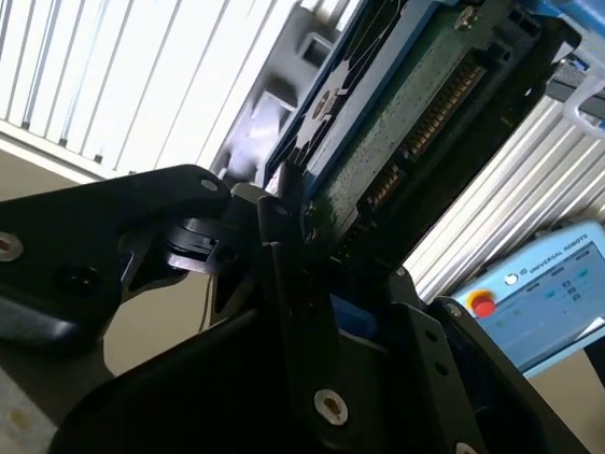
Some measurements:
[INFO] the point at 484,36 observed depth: 9.2 cm.
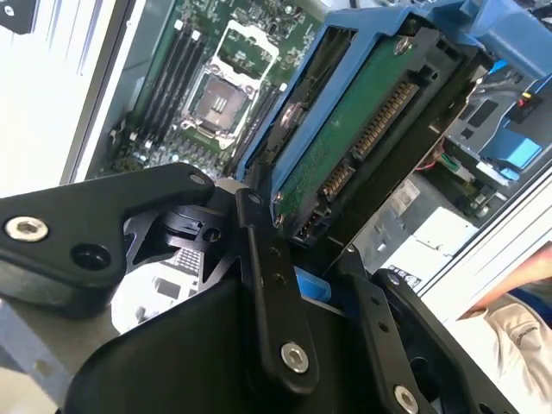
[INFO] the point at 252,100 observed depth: 43.9 cm.
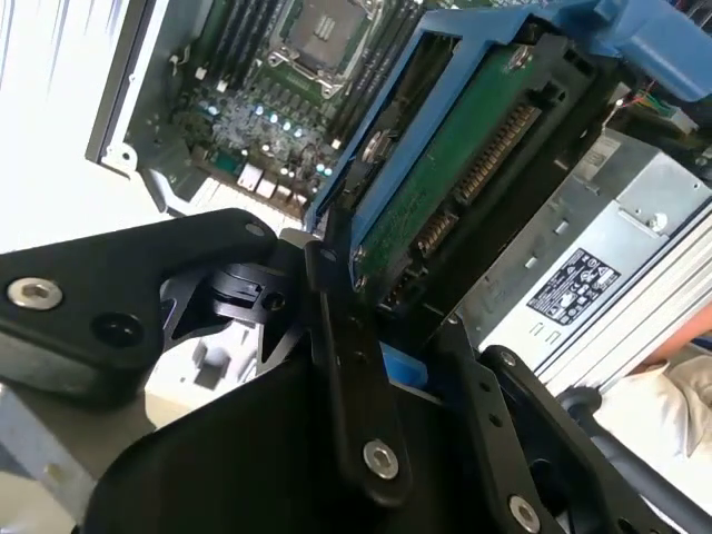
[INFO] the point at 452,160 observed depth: 11.0 cm.
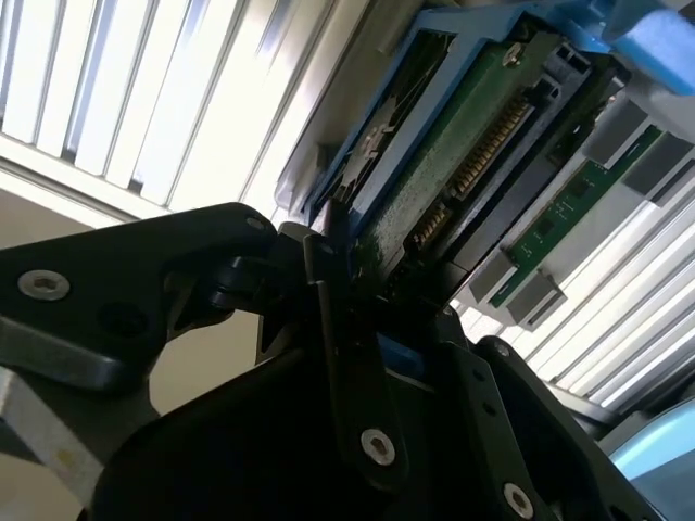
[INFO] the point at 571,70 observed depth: 9.1 cm.
